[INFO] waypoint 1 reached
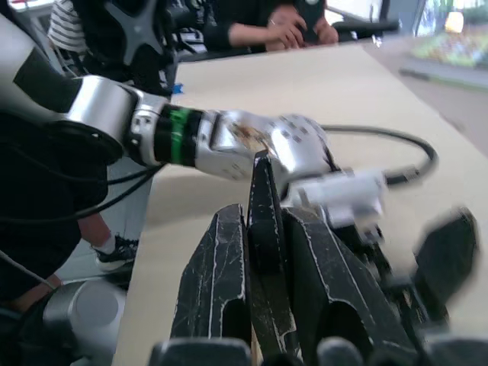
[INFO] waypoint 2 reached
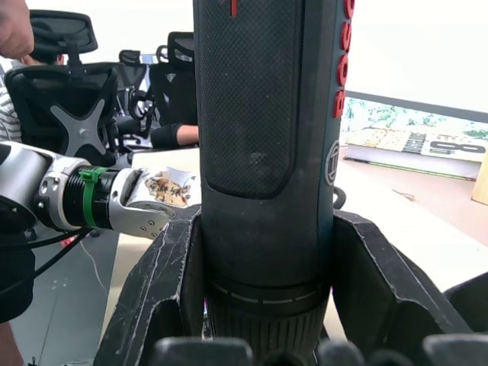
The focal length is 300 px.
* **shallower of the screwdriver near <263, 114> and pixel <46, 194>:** the screwdriver near <263, 114>
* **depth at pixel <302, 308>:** 7.8cm
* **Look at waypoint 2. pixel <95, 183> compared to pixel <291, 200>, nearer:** pixel <291, 200>
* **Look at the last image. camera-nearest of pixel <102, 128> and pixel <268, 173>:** pixel <268, 173>
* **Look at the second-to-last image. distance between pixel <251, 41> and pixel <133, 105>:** 71.7cm
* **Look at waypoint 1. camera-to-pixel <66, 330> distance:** 35.5cm
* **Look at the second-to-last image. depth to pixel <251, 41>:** 88.9cm
